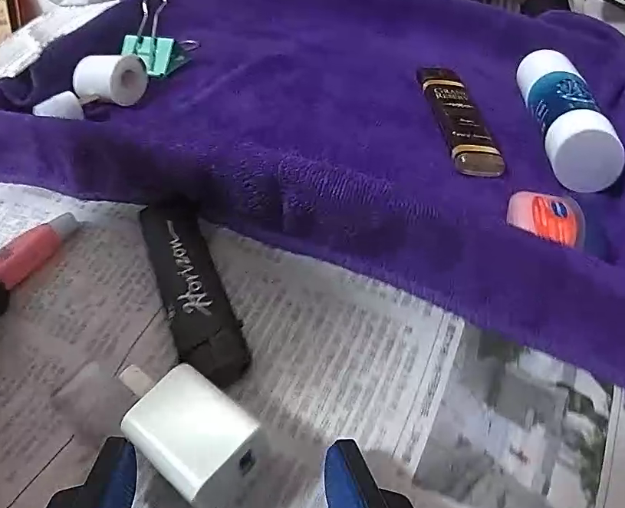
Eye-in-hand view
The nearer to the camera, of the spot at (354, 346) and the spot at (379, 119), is the spot at (354, 346).
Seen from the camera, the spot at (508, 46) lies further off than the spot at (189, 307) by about 11.4 centimeters.
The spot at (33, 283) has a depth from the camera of 16.6 centimeters.
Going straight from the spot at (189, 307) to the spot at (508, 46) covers 24.7 centimeters.
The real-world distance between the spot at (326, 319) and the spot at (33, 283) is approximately 11.7 centimeters.
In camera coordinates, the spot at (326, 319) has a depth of 15.4 centimeters.
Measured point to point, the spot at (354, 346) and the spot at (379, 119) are 12.0 centimeters apart.
